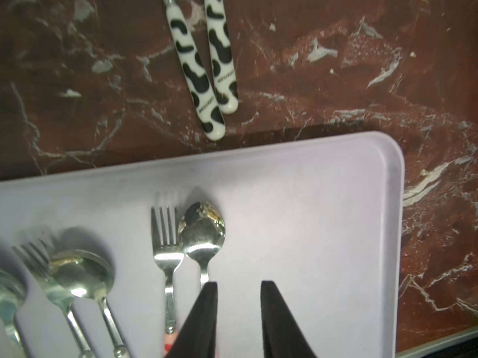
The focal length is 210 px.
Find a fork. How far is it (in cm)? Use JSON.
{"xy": [168, 254], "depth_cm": 16.5}
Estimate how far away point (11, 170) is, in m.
0.14
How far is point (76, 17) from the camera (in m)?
0.13
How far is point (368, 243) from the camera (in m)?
0.20
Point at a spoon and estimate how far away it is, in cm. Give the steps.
Location: (200, 228)
Edges: (183, 250), (224, 236)
Size in the image = sqrt((224 - 183)^2 + (250 - 236)^2) = 43 px
Actual size: about 3.3 cm
Depth = focal length * actual size / size in the image = 210 * 3.3 / 43 = 16.1 cm
